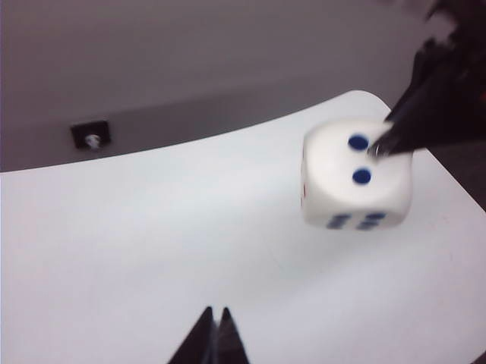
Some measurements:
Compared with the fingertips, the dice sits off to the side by 0.085 m right.
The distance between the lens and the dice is 0.257 m.
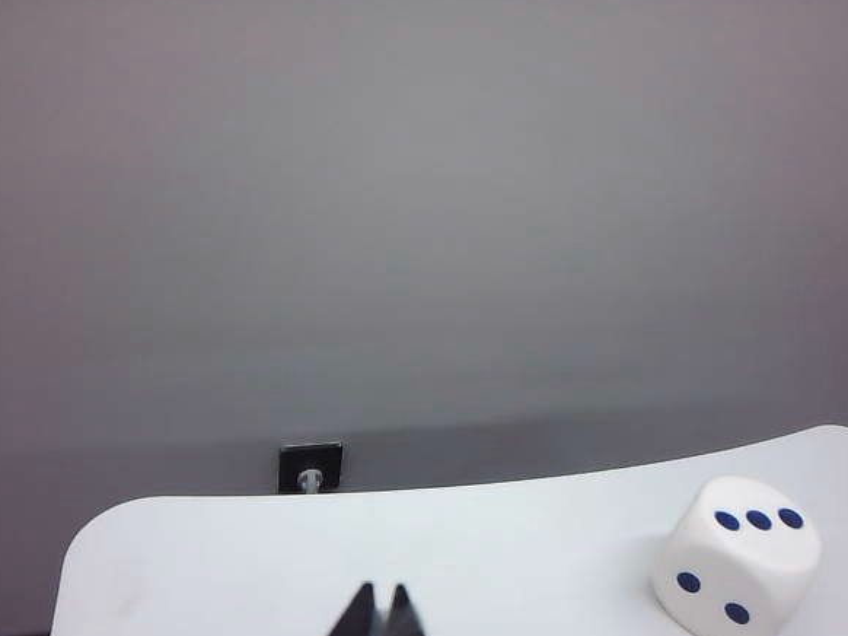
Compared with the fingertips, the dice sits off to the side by 0.183 m right.
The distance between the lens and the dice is 0.403 m.
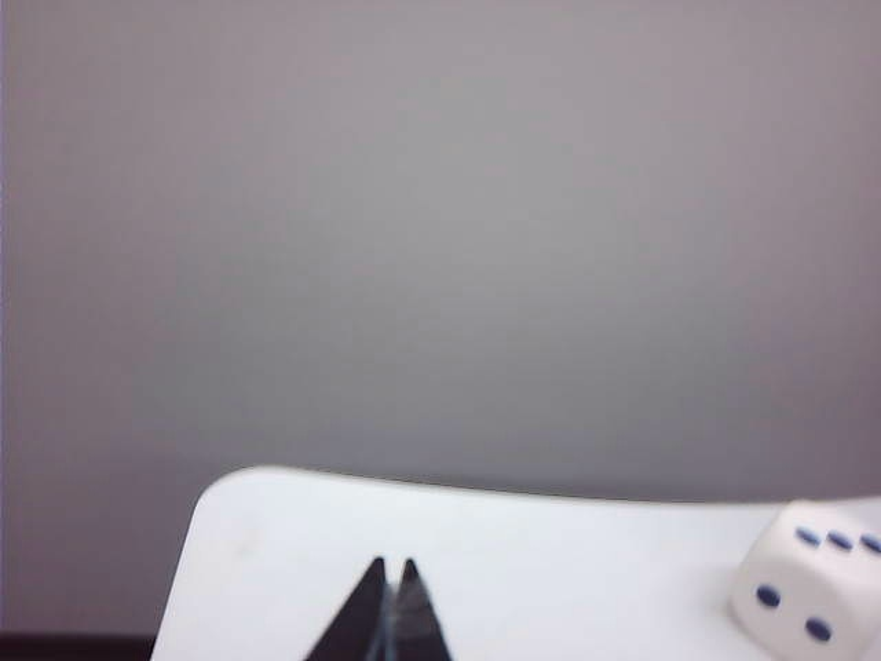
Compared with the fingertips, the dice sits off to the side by 0.229 m right.
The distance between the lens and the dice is 0.394 m.
